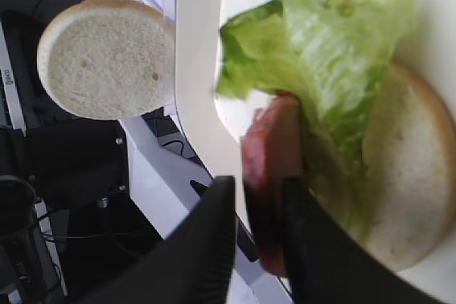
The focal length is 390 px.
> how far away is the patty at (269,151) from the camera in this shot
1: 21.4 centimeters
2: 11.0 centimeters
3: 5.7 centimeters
2: 11.0 centimeters
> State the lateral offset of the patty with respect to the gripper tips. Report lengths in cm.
Right: 0.3 centimeters
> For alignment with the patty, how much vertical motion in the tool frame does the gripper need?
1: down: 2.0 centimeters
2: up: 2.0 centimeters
2: up: 2.0 centimeters
